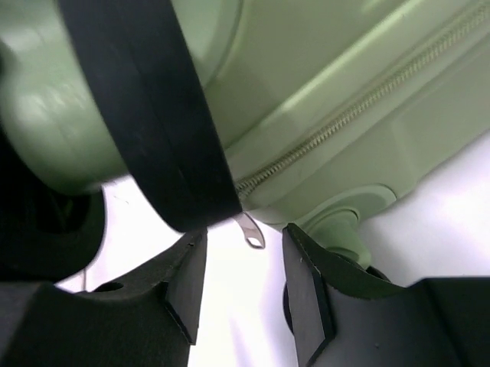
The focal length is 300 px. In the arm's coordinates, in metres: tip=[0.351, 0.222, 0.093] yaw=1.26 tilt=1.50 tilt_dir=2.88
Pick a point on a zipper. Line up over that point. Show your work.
Zipper: pixel (467, 23)
Spot straight below the gripper: (328, 283)
Gap right in the picture ~ 0.113 m
Gap up in the picture ~ 0.040 m
Picture right, in the arm's axes = (cos(yaw), sin(yaw)) = (cos(1.26), sin(1.26)) = (0.306, 0.952)
Picture up, in the arm's axes = (-sin(yaw), cos(yaw)) = (-0.952, 0.306)
Move = gap right * picture right + gap up * picture up = 0.113 * (0.306, 0.952) + 0.040 * (-0.952, 0.306) = (-0.004, 0.120) m
Goal = tip + move = (0.351, 0.222) + (-0.004, 0.120) = (0.347, 0.342) m
Distance to move = sqrt((-0.004)**2 + 0.120**2) = 0.120 m
Lined up before the move (within 0.02 m)? 0.120 >= 0.02, so no
